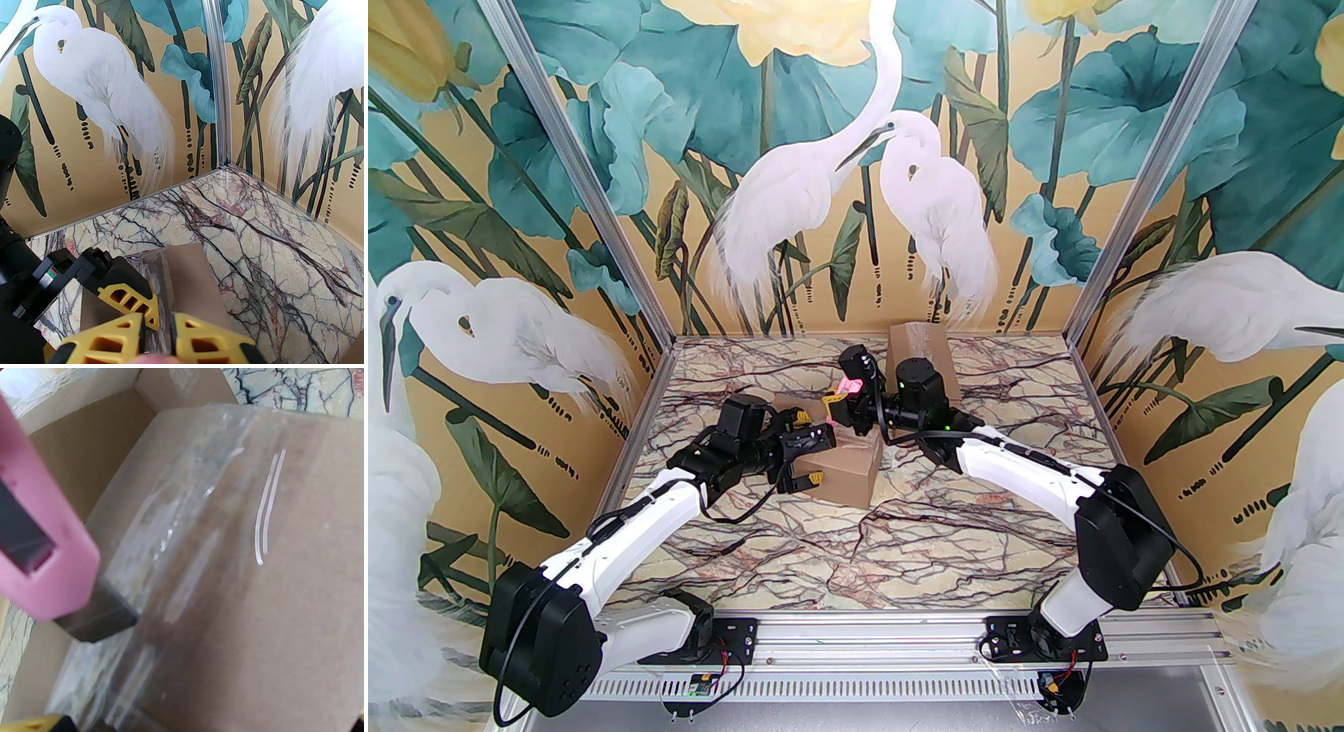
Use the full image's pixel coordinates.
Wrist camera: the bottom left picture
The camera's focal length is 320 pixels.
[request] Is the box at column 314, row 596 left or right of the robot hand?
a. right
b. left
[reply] a
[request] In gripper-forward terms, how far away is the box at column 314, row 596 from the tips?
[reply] 0.9 cm
